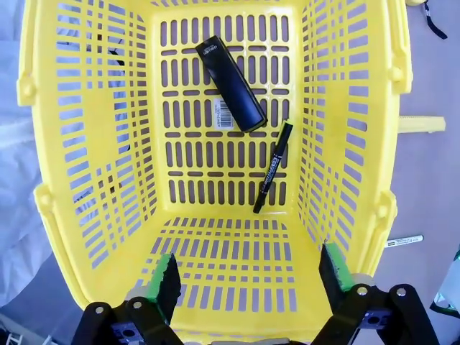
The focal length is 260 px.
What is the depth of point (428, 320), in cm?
6.2
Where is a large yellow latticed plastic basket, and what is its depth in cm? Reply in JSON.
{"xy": [146, 181], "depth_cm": 31.9}
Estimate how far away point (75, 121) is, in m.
0.192
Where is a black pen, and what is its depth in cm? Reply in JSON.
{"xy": [283, 136], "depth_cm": 30.7}
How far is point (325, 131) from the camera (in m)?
0.229
